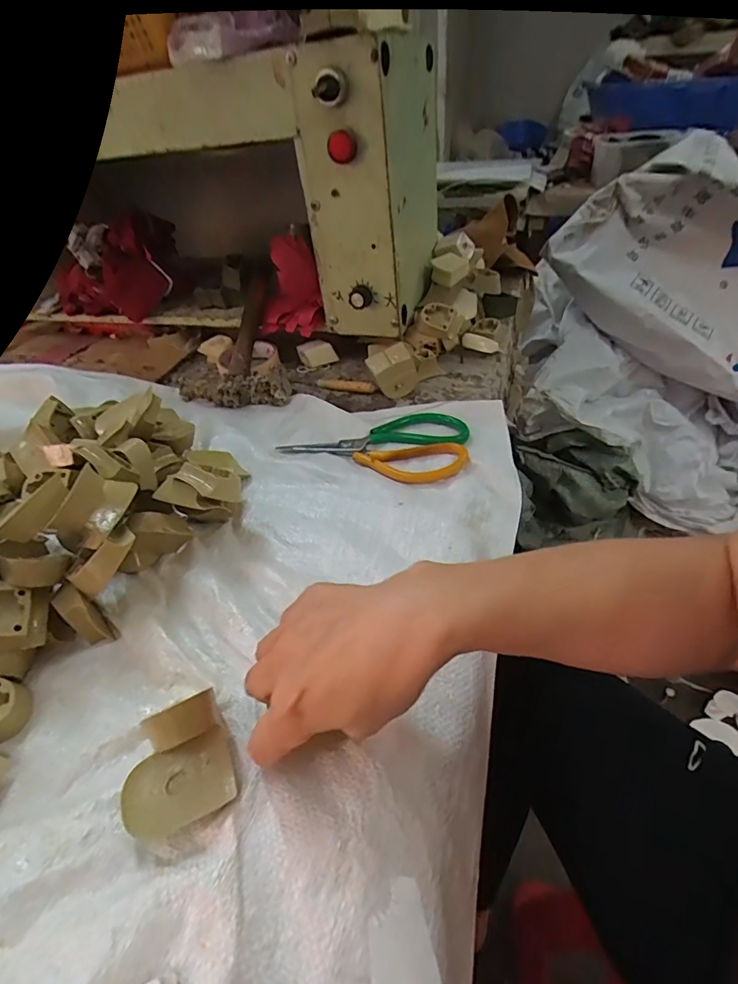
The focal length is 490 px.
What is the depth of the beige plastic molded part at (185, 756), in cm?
26.2
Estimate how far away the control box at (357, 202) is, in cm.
57.5
